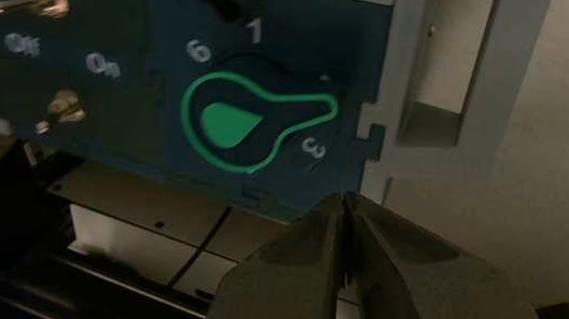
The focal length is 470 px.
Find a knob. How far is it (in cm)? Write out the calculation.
Pixel: (241, 123)
Edge pixels: (182, 97), (320, 141)
Apparent span = sqrt((320 - 182)**2 + (141 - 97)**2) = 145 px
Real span ~ 5.7 cm
Distance = focal length * real span / apparent span = 470 * 5.7 / 145 = 18.5 cm
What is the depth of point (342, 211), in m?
0.12
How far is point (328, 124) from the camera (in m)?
0.19
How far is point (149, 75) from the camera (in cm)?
20.5
